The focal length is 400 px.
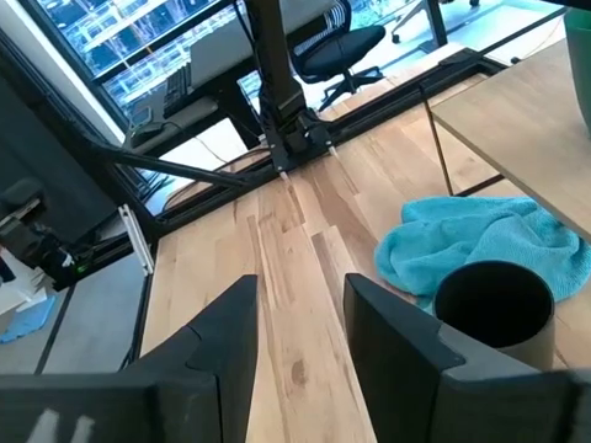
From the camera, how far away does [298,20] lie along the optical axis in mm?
1132

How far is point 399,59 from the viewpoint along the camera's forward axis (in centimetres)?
322.7

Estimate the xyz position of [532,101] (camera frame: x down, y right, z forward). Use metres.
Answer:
(-0.119, 0.234, 0.408)

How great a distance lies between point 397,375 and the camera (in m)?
0.074

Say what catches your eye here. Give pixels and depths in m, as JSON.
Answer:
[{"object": "black cup", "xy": [494, 307], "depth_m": 0.333}]

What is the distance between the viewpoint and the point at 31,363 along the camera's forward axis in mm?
2293

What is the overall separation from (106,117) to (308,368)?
12.066ft

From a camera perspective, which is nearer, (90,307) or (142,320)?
(142,320)

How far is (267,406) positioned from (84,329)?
2.288 metres

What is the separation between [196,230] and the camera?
32.02 inches

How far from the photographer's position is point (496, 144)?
38.5 cm

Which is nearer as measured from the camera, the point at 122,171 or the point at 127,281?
the point at 122,171

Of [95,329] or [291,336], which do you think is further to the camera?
[95,329]

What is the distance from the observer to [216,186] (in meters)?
0.861

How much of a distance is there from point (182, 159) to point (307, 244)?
0.740 meters

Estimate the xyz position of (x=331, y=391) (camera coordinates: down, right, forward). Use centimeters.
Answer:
(18.6, 3.9, 43.5)

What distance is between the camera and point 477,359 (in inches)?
2.51

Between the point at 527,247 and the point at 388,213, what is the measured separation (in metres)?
0.220
